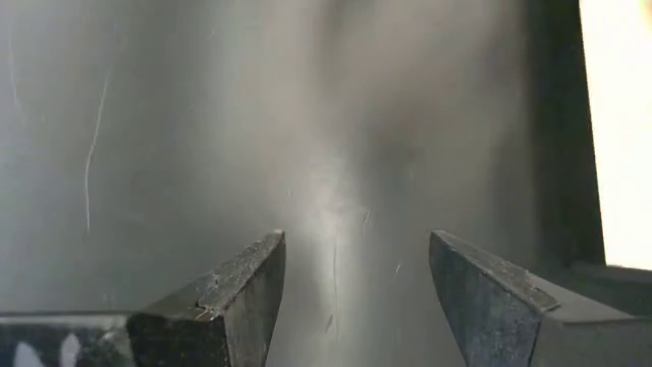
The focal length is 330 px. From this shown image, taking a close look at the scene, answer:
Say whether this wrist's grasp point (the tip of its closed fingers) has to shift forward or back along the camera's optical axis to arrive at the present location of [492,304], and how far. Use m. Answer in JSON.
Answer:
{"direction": "back", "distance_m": 0.038}

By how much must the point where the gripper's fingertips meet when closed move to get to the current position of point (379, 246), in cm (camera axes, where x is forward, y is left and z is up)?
(14.8, -2.9, -2.7)

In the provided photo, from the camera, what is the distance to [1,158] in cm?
21.0

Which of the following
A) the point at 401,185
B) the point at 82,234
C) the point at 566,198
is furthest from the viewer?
the point at 566,198

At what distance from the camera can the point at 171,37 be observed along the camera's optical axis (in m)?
0.24

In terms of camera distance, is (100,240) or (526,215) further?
(526,215)

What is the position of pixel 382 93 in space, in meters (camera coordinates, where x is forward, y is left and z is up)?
(0.276, -0.045, 0.078)

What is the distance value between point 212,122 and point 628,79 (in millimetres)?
352

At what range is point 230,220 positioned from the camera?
0.772 feet

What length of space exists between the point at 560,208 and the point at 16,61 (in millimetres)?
443

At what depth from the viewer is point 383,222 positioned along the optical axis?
0.26m

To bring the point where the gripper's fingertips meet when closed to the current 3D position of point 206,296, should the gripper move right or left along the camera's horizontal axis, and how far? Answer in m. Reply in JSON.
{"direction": "left", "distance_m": 0.034}

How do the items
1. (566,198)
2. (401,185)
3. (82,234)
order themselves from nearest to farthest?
(82,234) < (401,185) < (566,198)

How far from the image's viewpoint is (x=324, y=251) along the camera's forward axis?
9.74 inches

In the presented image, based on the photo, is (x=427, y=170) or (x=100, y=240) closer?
(x=100, y=240)

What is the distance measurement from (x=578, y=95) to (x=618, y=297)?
0.20m

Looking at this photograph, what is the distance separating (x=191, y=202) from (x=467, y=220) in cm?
21.9

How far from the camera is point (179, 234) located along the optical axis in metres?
0.23

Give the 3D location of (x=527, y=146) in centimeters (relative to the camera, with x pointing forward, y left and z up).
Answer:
(30.3, -18.3, 3.8)

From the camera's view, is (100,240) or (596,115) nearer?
(100,240)

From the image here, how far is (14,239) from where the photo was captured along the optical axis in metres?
0.20

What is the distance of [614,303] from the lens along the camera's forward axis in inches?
11.86

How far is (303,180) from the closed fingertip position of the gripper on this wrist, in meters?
0.15

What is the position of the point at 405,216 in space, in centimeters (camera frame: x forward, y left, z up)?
(26.6, -6.2, -2.4)

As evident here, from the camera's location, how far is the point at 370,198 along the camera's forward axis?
261mm

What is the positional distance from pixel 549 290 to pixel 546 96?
1.045 ft

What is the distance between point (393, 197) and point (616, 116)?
0.20 m
